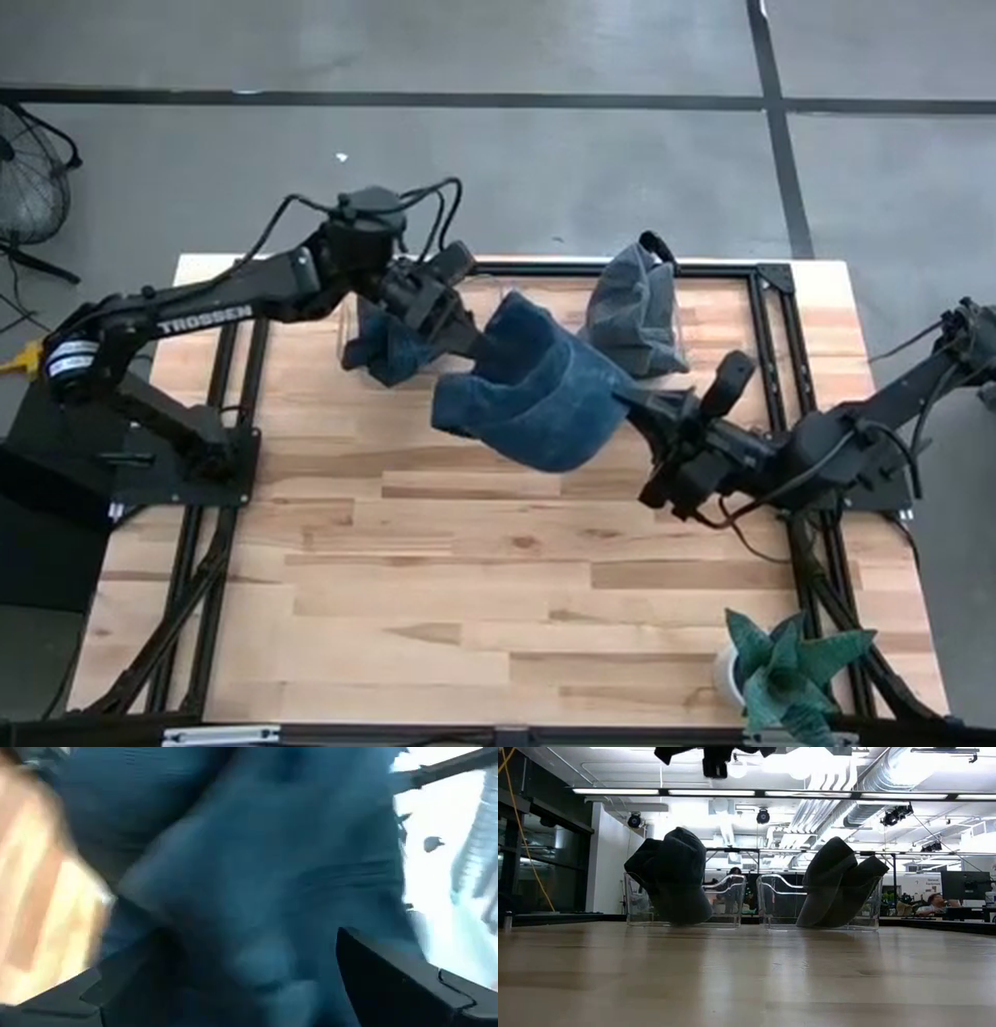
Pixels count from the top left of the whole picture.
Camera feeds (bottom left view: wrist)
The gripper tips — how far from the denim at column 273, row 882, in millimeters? 22
